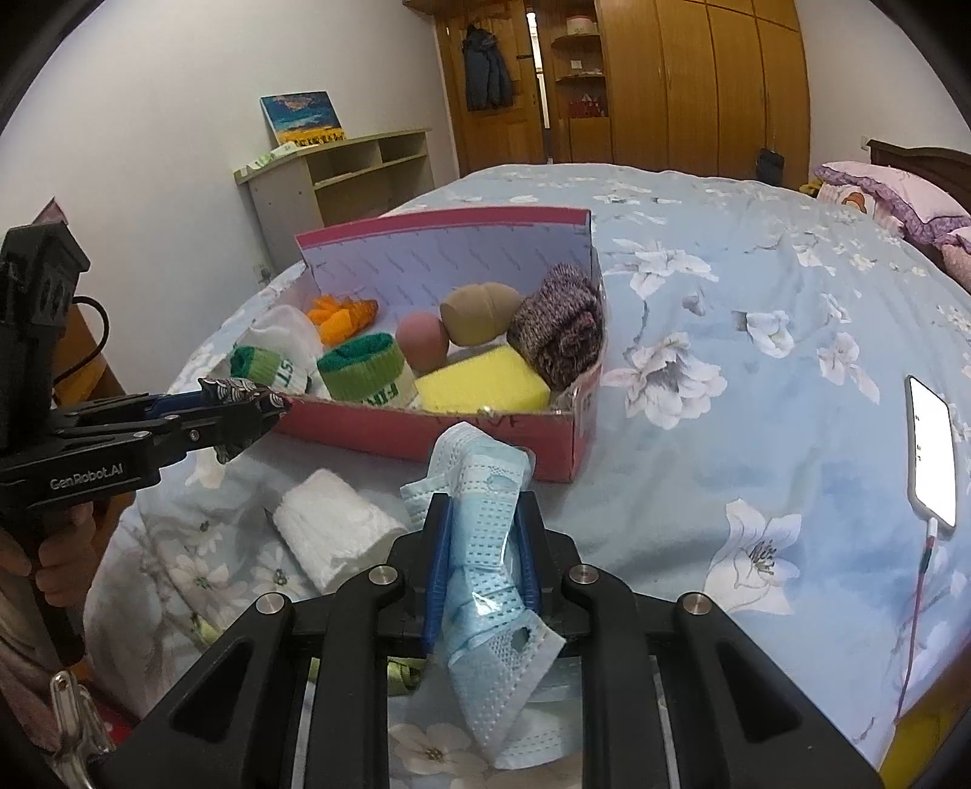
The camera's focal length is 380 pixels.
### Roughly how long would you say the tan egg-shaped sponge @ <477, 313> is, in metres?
about 0.054 meters

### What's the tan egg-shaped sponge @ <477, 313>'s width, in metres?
about 0.038 meters

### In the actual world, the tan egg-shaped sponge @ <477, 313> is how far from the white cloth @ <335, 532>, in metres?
about 0.152 meters

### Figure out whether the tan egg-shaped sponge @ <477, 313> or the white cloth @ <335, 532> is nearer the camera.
the white cloth

